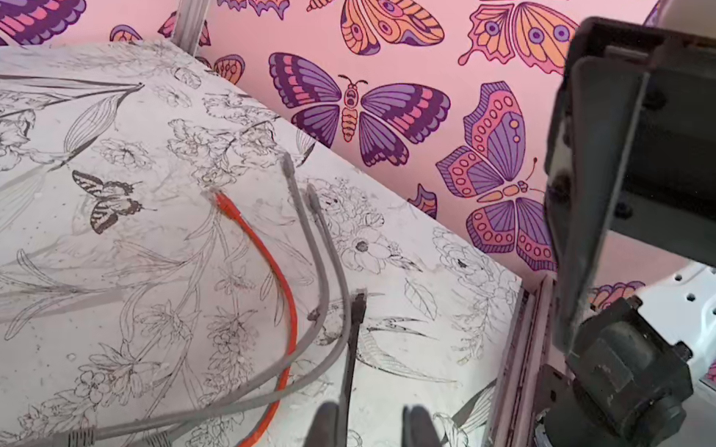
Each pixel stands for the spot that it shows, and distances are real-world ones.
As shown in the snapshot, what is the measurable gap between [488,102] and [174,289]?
488mm

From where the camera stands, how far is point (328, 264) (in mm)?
567

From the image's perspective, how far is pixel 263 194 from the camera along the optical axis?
61.9 cm

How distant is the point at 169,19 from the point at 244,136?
1.029 feet

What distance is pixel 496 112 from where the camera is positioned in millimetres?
708

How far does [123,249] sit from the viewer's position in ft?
1.507

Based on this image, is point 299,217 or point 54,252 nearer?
point 54,252

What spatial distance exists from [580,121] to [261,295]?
1.276 feet

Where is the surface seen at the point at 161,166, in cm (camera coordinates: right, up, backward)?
(-22.5, 6.5, -57.4)

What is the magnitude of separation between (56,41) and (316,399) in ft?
1.978

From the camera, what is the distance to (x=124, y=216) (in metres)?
0.491

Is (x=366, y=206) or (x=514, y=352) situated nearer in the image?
(x=514, y=352)

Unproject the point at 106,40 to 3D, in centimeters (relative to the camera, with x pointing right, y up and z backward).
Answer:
(-39.5, 27.2, -76.2)

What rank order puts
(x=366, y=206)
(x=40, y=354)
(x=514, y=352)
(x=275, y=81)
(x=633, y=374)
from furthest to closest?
1. (x=275, y=81)
2. (x=366, y=206)
3. (x=514, y=352)
4. (x=633, y=374)
5. (x=40, y=354)

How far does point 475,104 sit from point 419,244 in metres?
0.213

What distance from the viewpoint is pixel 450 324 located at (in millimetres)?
576

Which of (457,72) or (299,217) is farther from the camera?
(457,72)

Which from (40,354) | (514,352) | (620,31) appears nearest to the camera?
(620,31)

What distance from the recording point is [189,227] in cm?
51.7

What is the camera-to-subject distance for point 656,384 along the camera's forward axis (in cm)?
38.3

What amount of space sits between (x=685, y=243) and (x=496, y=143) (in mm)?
569

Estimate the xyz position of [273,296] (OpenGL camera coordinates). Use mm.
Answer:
(-81, -62, -495)

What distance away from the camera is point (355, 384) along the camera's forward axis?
455 mm
